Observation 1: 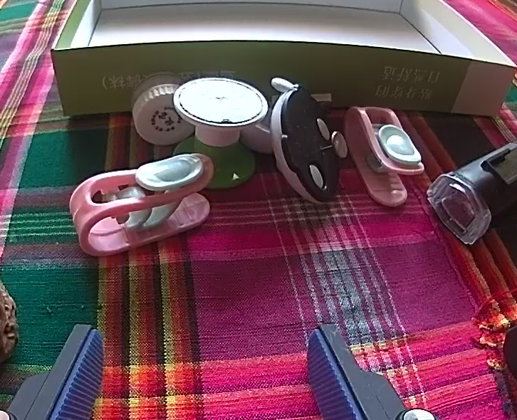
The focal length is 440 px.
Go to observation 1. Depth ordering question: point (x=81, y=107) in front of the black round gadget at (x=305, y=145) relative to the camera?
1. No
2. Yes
1
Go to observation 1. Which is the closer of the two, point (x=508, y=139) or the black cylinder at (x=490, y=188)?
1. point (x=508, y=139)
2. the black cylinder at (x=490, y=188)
2
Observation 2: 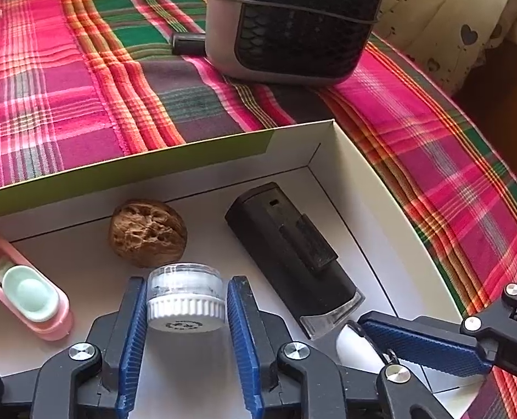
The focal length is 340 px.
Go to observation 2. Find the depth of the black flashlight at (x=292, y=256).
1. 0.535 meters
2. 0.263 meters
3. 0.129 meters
3
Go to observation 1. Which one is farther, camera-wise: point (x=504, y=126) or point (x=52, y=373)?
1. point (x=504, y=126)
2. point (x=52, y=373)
1
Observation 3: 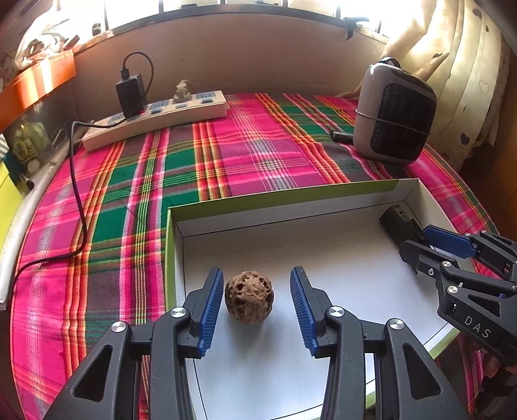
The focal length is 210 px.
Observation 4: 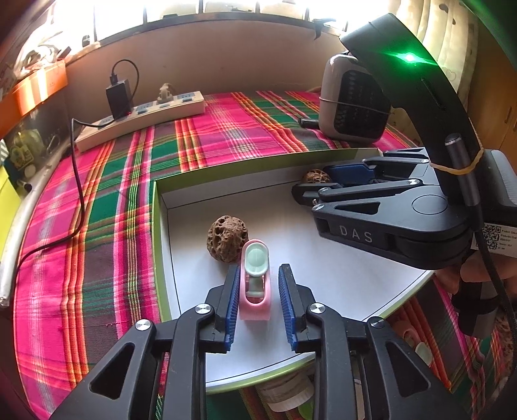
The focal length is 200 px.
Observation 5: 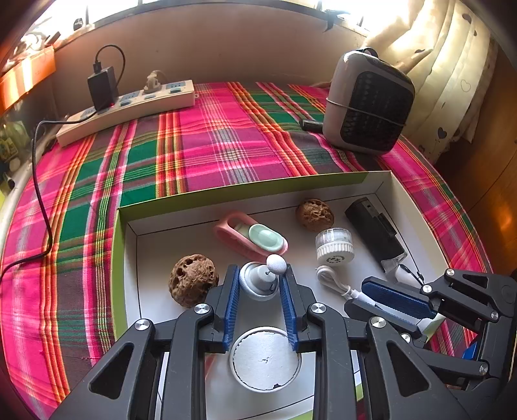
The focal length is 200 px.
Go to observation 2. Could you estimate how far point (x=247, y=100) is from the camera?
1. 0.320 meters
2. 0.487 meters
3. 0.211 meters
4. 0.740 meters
3
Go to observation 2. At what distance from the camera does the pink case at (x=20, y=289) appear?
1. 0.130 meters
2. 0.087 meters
2
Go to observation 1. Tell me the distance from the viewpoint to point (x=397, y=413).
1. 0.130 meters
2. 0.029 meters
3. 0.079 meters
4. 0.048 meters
3
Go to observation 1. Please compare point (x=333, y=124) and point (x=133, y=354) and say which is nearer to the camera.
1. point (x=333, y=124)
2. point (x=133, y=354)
2
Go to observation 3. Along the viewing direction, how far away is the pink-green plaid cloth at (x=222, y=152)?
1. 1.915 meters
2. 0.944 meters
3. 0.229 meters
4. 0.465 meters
3
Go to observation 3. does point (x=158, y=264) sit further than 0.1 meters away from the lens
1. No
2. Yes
2
